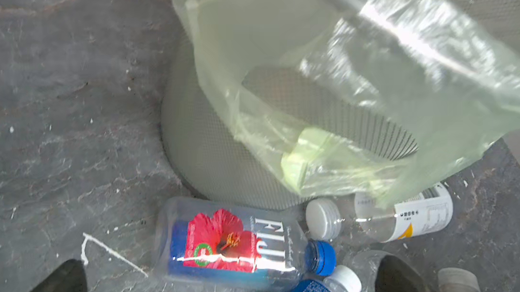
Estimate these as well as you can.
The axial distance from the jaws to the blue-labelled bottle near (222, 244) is 5.0 inches.
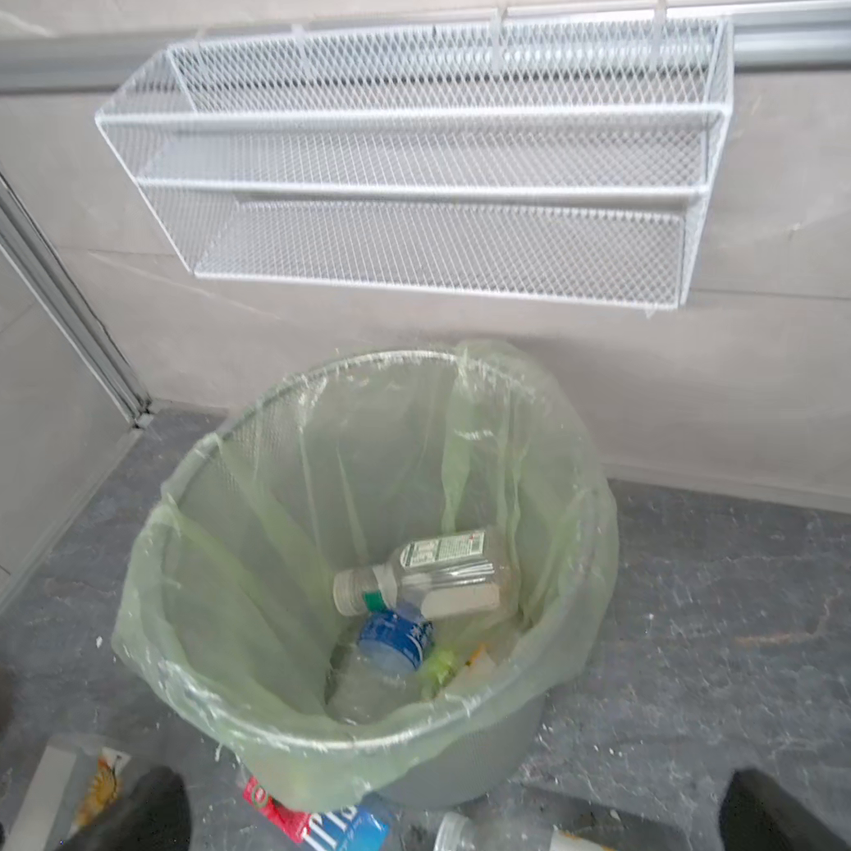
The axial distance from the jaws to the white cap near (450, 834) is 8.0 inches.
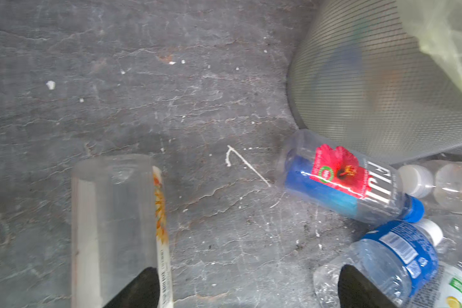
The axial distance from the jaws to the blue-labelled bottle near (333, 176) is 4.7 inches.
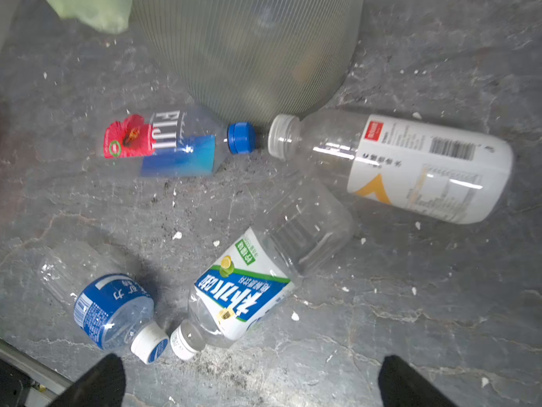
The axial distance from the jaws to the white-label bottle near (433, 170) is 5.0 inches.
